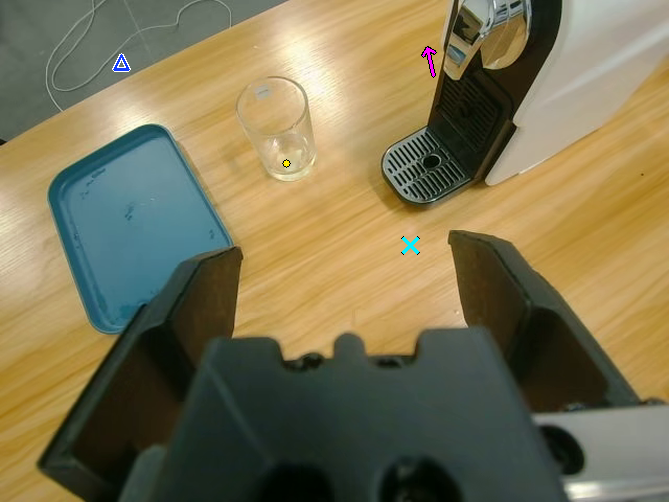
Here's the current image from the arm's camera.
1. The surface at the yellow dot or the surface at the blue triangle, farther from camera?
The surface at the blue triangle
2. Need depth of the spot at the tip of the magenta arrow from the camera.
Around 41.9 centimetres
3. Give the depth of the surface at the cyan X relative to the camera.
Around 34.0 centimetres
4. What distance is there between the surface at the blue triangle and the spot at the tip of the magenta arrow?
Around 175.9 centimetres
